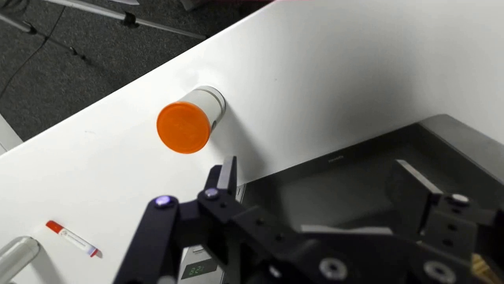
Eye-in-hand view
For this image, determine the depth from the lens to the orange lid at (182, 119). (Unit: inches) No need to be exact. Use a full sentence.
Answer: From the lens, the orange lid at (182, 119) is about 15 in away.
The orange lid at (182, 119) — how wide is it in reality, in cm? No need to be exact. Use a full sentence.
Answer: To grasp the orange lid at (182, 119), the gripper must open about 8 cm.
